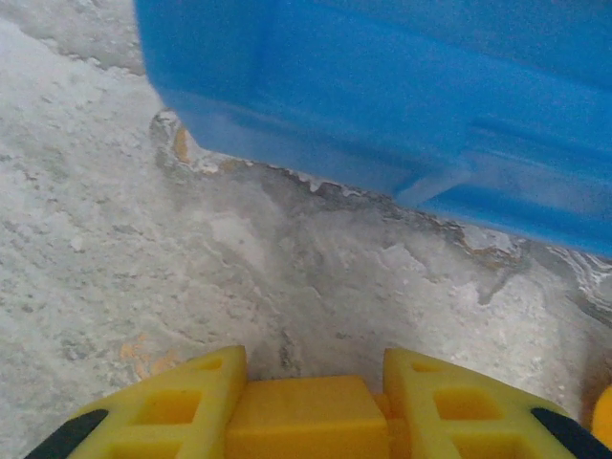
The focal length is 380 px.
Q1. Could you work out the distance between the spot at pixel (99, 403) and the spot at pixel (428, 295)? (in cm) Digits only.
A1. 7.9

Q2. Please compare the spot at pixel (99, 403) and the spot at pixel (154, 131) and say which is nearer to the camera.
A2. spot at pixel (99, 403)

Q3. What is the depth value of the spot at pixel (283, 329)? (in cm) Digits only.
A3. 9.7

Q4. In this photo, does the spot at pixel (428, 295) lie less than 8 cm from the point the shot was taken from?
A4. No.

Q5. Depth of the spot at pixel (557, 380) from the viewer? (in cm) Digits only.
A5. 10.3

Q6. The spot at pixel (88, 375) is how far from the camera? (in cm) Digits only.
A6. 9.2

